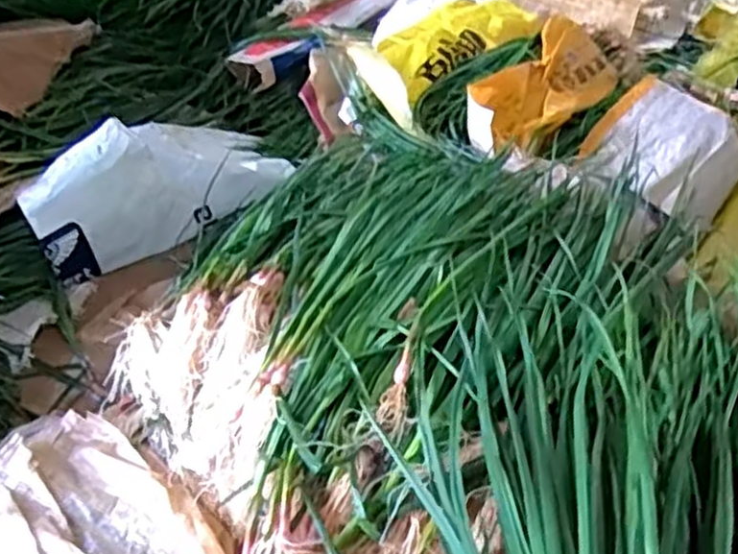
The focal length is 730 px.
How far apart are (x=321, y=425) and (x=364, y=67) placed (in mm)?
869

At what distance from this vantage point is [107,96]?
139.1cm

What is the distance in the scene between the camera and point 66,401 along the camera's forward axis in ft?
3.357

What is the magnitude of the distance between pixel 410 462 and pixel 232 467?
0.613ft

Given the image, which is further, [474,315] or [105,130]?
[105,130]

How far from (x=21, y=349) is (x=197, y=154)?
45.1 centimetres

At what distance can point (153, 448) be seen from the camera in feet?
2.998

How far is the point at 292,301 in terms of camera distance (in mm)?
843

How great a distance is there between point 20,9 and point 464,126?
3.562ft

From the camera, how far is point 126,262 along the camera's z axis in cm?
129.7

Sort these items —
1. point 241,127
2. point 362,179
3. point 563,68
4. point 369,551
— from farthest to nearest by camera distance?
point 241,127 → point 563,68 → point 362,179 → point 369,551

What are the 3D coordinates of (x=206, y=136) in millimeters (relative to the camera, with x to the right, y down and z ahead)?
(-311, -268, 1408)

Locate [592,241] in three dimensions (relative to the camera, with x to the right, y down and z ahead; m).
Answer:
(0.250, -0.040, 0.823)

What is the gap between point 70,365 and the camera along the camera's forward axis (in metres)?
1.116

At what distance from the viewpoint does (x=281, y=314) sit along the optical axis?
2.719 feet

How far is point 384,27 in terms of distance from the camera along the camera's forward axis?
160.5 centimetres

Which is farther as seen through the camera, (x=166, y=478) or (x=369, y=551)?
(x=166, y=478)

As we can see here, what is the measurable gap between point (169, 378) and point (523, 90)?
0.791 m

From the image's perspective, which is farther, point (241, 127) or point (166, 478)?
point (241, 127)

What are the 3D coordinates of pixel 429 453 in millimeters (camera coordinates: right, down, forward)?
(51, 148, 610)

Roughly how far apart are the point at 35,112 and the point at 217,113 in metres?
0.369

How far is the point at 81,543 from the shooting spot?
2.557ft

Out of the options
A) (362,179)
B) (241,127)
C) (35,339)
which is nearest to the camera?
(362,179)
